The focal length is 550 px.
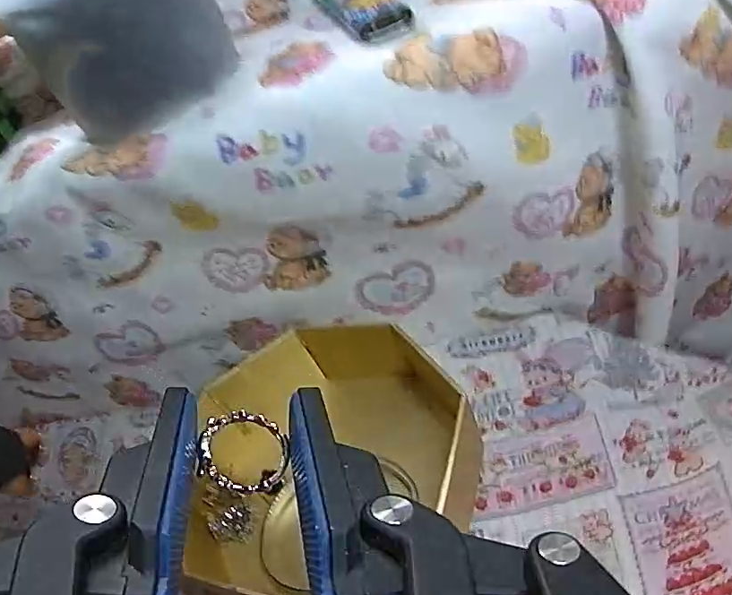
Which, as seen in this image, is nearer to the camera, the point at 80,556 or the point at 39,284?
the point at 80,556

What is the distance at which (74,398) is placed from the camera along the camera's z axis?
0.934ft

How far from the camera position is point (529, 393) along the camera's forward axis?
0.785 feet

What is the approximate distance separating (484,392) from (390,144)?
0.123 metres

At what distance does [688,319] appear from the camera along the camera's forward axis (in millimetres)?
289

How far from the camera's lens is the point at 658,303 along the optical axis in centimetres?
23.2

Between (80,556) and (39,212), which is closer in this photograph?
(80,556)

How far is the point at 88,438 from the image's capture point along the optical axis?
279mm

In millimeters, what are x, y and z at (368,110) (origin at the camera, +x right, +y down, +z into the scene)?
(2, -62, 177)

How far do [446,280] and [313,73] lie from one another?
0.111 meters

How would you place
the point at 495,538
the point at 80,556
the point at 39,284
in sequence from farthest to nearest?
the point at 39,284 > the point at 495,538 > the point at 80,556

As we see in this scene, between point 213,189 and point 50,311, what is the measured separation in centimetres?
11.2

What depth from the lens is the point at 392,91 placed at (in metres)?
0.174

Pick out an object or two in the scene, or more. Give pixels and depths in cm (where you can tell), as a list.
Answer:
- gold box [431, 421]: 23.1 cm
- ring [242, 455]

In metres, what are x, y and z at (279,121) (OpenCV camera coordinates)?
(-0.028, -0.060, 0.178)

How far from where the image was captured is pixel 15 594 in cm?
5.2

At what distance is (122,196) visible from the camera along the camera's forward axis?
0.193 m

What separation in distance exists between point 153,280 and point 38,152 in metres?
0.081
